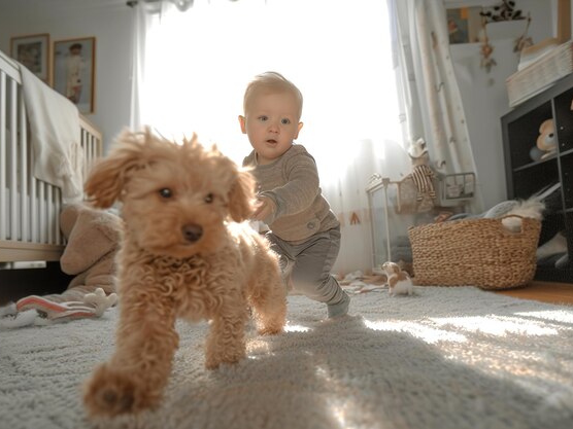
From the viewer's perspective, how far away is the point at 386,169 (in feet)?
10.7

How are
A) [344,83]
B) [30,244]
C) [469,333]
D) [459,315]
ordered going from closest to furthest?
1. [469,333]
2. [459,315]
3. [30,244]
4. [344,83]

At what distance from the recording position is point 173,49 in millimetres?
3367

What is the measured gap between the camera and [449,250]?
232 cm

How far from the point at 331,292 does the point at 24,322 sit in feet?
3.67

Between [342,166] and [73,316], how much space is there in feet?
7.23

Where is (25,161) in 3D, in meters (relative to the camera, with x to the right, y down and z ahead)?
(-1.46, -0.30, 2.33)

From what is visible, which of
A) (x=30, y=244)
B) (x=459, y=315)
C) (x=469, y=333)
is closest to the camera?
(x=469, y=333)

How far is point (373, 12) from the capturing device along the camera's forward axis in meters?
3.33

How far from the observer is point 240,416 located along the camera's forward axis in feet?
1.97

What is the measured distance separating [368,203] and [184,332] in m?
2.16

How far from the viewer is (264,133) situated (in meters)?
1.38

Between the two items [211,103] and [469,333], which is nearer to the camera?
[469,333]

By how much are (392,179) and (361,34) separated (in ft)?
3.92

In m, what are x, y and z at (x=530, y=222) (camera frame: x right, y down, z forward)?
(1.34, 0.05, 2.26)

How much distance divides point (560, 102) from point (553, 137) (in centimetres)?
23

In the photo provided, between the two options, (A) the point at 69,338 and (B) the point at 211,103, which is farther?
(B) the point at 211,103

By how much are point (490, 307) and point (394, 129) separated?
2.01 metres

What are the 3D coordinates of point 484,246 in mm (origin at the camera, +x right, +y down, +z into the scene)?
(1077, 173, 2228)

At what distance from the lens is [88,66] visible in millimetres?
3535

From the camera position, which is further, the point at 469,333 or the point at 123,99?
the point at 123,99

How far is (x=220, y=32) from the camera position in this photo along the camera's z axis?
3365mm

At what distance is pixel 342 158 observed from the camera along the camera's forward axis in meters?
3.25
